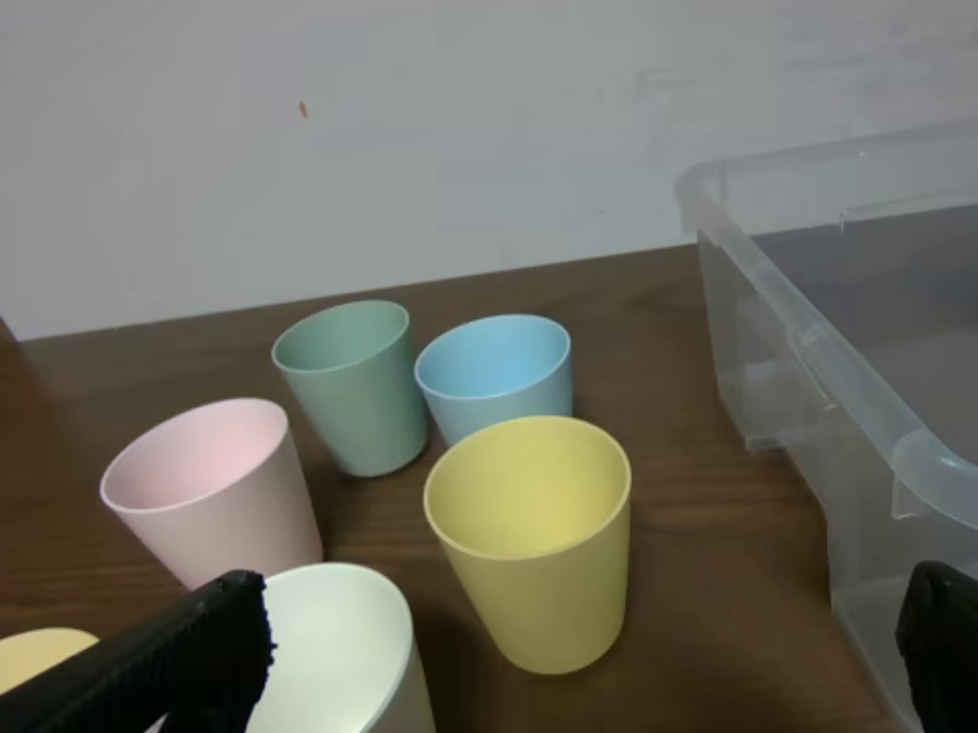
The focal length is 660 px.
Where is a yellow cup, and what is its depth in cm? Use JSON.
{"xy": [528, 487], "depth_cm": 28.5}
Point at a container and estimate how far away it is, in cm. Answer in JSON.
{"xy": [926, 353], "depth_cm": 40.8}
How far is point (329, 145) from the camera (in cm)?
54.2
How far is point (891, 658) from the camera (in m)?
0.085
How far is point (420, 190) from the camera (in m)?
0.563
